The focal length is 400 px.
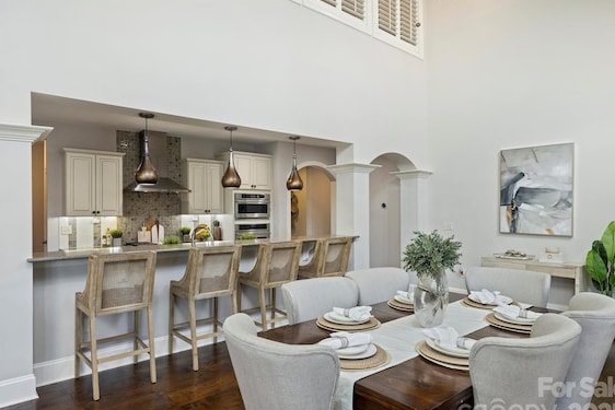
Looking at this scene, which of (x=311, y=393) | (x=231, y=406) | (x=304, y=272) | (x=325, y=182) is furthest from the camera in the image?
(x=325, y=182)

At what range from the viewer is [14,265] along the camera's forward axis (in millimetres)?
2876

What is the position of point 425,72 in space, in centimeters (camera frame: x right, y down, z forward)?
(189, -213, 645)

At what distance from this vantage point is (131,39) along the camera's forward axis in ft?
11.3

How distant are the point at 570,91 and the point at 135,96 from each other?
5109 millimetres

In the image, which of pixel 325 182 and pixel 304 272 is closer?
pixel 304 272

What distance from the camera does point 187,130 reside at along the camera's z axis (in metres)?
6.26

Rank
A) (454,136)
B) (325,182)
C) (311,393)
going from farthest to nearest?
(325,182) > (454,136) > (311,393)

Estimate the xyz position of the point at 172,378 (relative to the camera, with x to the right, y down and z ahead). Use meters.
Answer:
(-1.13, 1.45, 3.28)

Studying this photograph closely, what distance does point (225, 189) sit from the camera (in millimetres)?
6924

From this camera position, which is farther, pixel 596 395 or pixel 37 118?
pixel 37 118

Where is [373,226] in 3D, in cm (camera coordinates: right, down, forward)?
(134, 45, 808)

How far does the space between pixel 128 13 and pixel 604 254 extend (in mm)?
5429

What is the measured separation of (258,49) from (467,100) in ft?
11.2

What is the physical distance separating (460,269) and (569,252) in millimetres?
1556

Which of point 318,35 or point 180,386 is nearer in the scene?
point 180,386

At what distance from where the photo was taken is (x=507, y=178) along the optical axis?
5.58 m

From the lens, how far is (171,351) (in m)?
3.83

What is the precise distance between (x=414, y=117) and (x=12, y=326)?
219 inches

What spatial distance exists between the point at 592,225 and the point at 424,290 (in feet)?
12.8

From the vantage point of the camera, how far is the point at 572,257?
5.02 m

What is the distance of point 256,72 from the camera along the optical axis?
4.27 meters

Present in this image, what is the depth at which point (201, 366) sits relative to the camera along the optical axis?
3.52m
